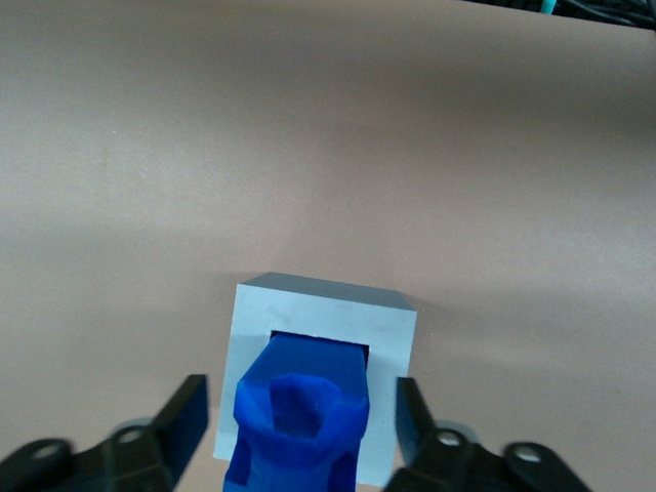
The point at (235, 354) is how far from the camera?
I'd estimate 18.5 cm.
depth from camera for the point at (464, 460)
Depth: 9.3 cm.
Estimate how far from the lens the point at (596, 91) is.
26.6 cm or so.
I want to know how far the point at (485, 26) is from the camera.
Somewhere near 26.7 cm.
